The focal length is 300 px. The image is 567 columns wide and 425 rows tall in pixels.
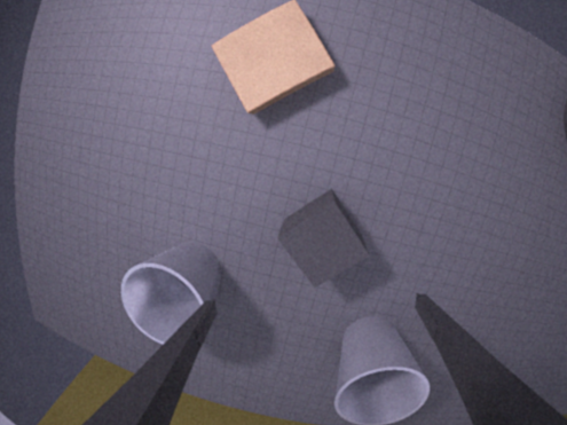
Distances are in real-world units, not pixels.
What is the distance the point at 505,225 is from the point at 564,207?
8.9 cm

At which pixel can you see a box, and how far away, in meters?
(273, 56), 0.211 meters

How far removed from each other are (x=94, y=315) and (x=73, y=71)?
303 millimetres

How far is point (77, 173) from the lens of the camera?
28.5 centimetres

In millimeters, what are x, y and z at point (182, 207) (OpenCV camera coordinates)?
(-97, -4, 278)

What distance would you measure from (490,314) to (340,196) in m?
0.227

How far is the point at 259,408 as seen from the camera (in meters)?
0.345

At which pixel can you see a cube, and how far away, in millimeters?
[322,238], 217 millimeters

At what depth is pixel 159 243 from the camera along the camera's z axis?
0.292 meters

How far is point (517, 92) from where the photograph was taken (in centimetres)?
20.8

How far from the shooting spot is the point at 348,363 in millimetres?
229

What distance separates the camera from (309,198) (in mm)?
262

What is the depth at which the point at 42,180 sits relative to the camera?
0.294 meters

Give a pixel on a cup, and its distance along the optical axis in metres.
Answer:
(165,292), 0.274 metres

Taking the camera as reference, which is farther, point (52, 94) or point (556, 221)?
point (52, 94)

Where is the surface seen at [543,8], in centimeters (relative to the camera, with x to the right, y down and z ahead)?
(104.1, -85.8, 69.2)

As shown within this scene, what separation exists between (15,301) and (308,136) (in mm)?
2369

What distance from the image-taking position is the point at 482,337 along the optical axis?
281 mm
